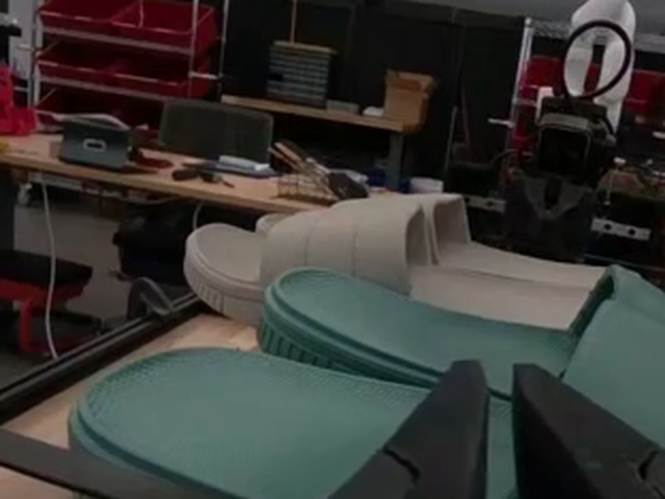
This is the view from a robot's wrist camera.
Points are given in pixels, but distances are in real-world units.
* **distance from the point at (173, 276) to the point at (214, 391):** 3.2 m.
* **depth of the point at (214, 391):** 0.2 m.
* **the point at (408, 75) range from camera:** 5.2 m.
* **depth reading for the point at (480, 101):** 5.1 m.
